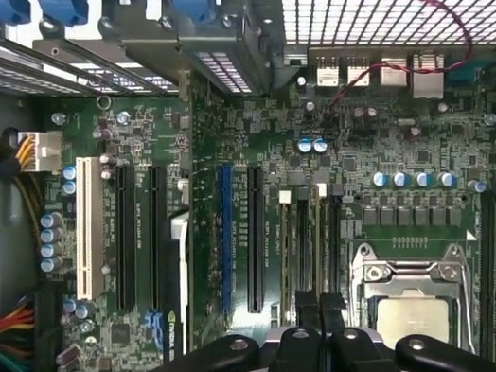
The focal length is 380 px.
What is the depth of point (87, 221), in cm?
22.1
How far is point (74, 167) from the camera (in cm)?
23.0
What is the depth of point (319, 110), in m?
0.233
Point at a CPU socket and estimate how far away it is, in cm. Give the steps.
Position in the image: (409, 310)
Edges: (349, 297), (471, 297)
Size in pixels = 471 − 349 = 122 px
Real size ≈ 7.5 cm
Depth = focal length × real size / size in pixels = 380 × 7.5 / 122 = 23.4 cm
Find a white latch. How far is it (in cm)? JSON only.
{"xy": [321, 189], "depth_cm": 21.7}
